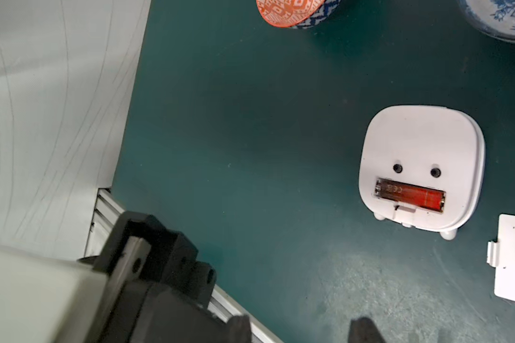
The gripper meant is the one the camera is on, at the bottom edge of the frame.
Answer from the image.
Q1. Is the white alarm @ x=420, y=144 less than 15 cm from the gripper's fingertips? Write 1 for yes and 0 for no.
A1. 0

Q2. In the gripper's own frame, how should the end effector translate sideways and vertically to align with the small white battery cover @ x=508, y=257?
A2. 16.3 cm to the right; 8.3 cm down

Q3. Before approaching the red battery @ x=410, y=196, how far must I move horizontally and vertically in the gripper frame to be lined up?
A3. 9.6 cm to the right; 5.4 cm down

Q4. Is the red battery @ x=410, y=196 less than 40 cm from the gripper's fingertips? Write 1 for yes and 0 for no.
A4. 1

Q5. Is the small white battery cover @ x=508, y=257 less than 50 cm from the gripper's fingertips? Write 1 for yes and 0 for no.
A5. 1

